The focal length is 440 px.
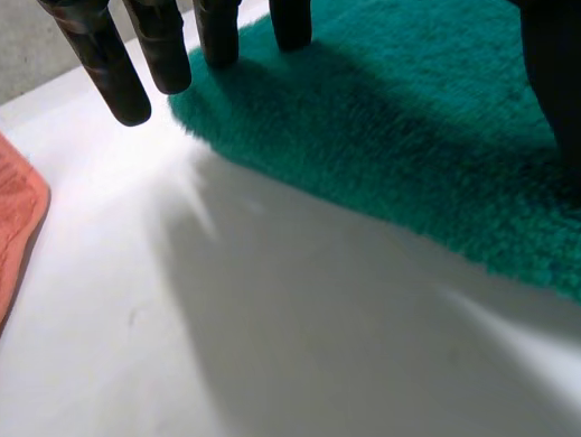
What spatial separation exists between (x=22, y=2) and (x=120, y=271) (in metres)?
0.497

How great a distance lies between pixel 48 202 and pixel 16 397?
127mm

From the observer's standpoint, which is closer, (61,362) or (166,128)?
(61,362)

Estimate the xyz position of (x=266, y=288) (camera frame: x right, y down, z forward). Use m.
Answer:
(-0.008, 0.024, 0.151)

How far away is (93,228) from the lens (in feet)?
0.720

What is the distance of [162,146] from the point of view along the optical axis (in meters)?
0.262

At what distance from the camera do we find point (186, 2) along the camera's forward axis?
0.591 metres

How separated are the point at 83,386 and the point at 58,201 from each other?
14.2cm

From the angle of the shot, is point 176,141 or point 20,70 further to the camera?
point 20,70

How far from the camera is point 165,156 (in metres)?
0.250

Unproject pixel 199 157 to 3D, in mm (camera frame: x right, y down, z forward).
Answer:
(-47, -32, 231)

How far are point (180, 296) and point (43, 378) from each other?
0.055 meters

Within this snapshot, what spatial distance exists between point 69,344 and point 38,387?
0.66 inches

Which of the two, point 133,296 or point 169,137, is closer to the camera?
point 133,296

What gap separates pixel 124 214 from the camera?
220 millimetres

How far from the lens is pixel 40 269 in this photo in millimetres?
206

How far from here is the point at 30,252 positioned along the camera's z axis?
22.1cm

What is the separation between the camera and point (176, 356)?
0.470 feet

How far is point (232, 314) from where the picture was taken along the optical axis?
0.487 ft

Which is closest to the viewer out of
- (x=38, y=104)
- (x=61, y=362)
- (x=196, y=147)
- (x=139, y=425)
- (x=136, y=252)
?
(x=139, y=425)

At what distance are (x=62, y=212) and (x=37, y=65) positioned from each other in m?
0.412

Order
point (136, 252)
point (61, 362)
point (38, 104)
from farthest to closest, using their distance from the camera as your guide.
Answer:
point (38, 104)
point (136, 252)
point (61, 362)

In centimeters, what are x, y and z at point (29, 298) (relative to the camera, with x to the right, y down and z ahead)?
(-11.3, 3.5, 19.2)
